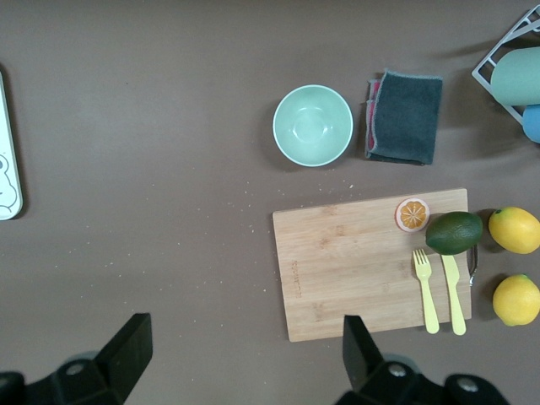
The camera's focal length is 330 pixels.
The distance from the fingertips to the wooden cutting board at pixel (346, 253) is 41.9 cm.
